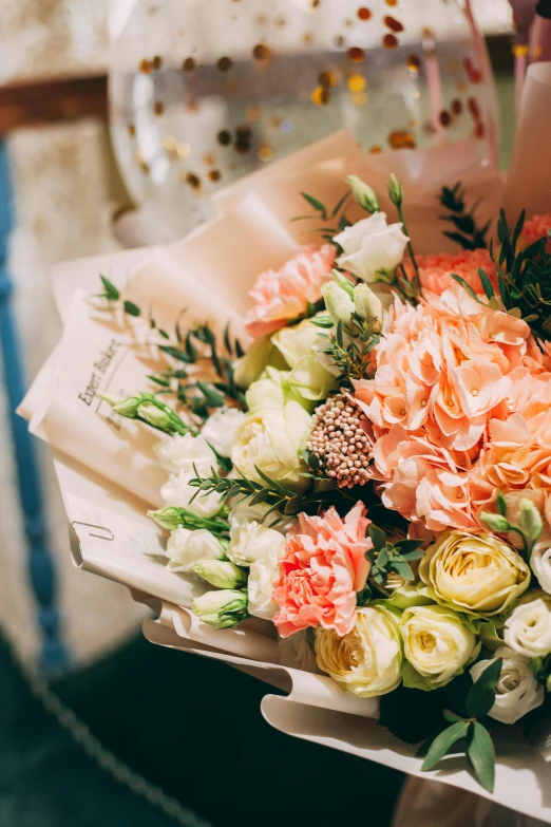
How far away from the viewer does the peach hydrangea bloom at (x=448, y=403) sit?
17.3 inches, roughly.

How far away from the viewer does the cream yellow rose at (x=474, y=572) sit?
16.7 inches, roughly.

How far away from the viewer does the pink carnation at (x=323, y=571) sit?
17.2 inches, roughly.

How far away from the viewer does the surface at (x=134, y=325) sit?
23.3 inches, roughly.

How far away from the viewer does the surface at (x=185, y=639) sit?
19.4 inches, roughly.

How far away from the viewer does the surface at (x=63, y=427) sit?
21.2 inches, roughly.

